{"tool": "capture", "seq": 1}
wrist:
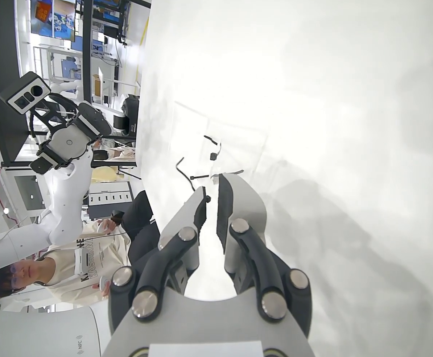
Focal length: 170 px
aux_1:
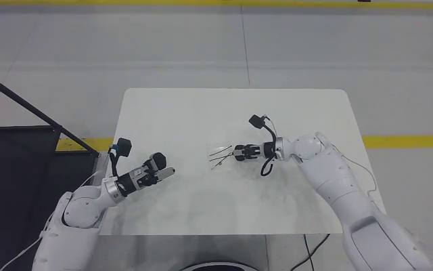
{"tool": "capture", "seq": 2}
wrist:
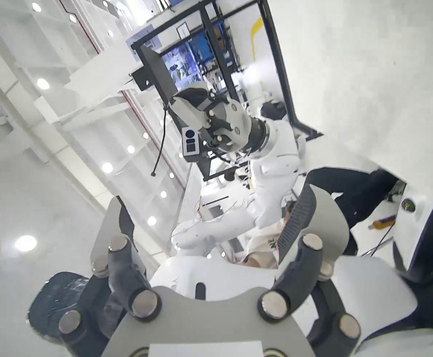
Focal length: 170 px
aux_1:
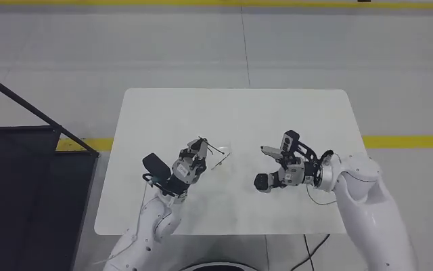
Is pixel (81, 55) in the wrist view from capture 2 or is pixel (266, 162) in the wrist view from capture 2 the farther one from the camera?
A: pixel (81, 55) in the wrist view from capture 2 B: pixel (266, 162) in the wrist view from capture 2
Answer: A
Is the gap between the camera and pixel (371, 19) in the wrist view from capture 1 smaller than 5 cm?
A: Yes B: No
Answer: B
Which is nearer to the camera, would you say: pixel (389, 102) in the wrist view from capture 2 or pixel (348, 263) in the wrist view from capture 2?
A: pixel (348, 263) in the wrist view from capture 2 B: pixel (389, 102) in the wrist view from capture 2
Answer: B
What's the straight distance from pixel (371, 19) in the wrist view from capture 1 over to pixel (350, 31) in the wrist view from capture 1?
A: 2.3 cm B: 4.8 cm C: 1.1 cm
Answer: C
